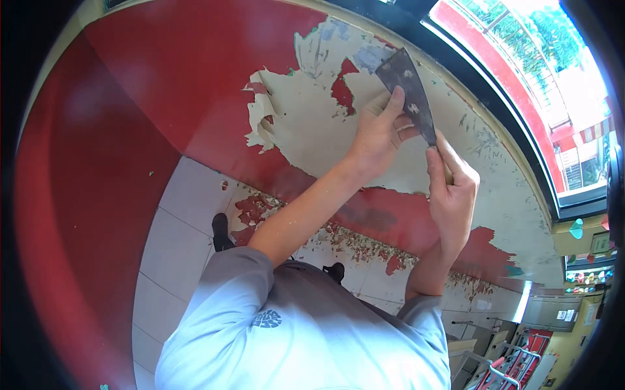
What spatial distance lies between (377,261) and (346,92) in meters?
1.503

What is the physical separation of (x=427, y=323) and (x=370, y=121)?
34.6cm

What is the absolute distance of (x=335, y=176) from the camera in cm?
26.6

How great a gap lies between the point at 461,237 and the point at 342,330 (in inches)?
8.03

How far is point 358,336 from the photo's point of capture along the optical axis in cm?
22.1

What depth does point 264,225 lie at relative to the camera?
0.310 metres

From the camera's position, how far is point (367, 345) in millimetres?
201

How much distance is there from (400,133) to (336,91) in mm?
121

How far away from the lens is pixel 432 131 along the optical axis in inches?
7.78

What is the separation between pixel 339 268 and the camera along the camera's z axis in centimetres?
144.3

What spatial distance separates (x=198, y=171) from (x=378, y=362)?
4.983ft

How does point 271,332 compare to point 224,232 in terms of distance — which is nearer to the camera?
point 271,332

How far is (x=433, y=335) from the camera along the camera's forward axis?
23.6 cm

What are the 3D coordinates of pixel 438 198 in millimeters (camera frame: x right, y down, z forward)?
(139, 4, 203)

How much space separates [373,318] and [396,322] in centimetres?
5.8

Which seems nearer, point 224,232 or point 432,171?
point 432,171

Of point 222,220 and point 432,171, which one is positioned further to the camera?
point 222,220

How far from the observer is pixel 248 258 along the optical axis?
282 mm

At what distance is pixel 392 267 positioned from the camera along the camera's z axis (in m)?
1.534

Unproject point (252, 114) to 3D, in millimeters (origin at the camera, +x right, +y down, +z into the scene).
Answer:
(-134, -164, 366)

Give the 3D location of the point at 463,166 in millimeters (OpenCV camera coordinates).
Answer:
(165, -33, 183)
